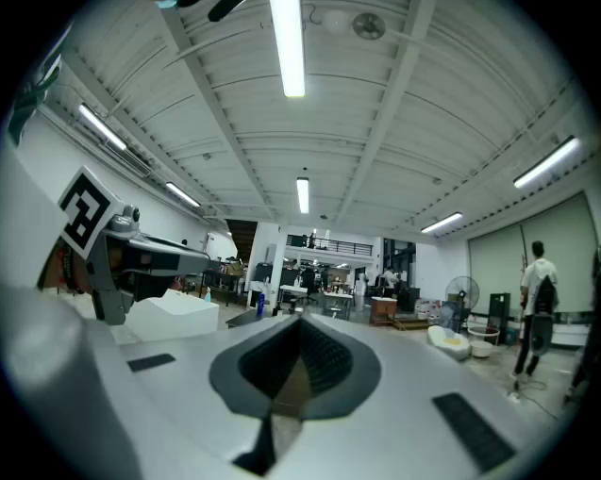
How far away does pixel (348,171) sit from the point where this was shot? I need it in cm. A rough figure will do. 216 centimetres
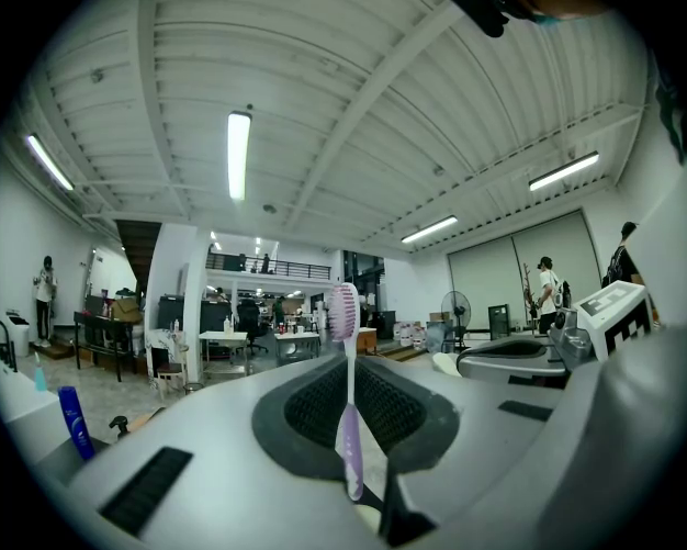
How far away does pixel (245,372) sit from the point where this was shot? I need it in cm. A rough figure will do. 214 centimetres
